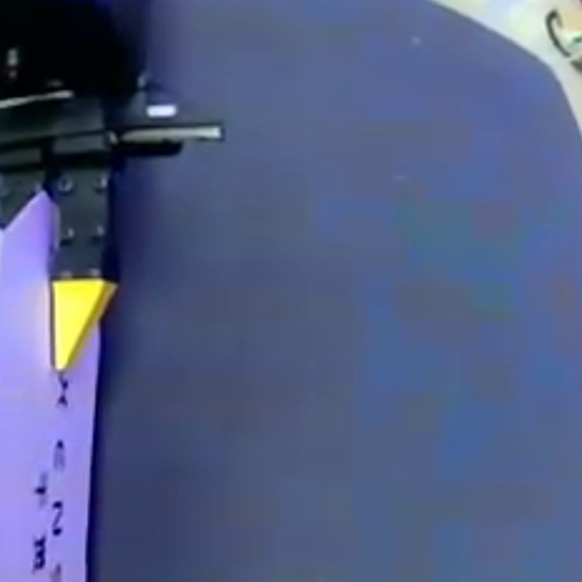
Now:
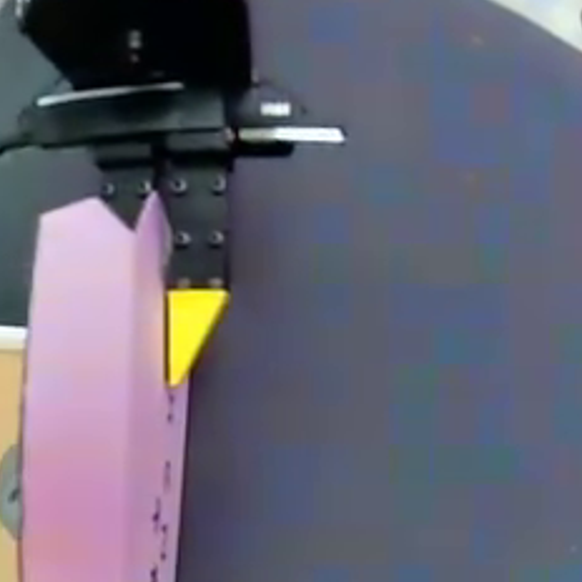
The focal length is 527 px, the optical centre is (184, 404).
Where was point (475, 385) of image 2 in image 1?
[401, 381]
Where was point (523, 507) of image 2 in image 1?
[455, 504]
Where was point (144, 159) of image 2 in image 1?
[36, 162]
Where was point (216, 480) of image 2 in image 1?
[133, 475]
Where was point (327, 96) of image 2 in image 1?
[257, 99]
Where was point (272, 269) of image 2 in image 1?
[191, 269]
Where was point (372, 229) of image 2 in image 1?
[296, 228]
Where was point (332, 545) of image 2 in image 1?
[251, 540]
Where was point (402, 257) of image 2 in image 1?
[326, 255]
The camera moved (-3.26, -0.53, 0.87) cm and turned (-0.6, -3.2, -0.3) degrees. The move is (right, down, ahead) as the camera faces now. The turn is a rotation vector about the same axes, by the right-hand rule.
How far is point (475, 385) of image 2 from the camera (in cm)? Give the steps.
Same point in image 1: (401, 381)
Lens distortion: too large to triangulate
Estimated depth ≈ 33.5 cm
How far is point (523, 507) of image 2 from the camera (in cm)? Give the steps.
Same point in image 1: (455, 504)
Lens distortion: too large to triangulate
Estimated depth ≈ 32.7 cm
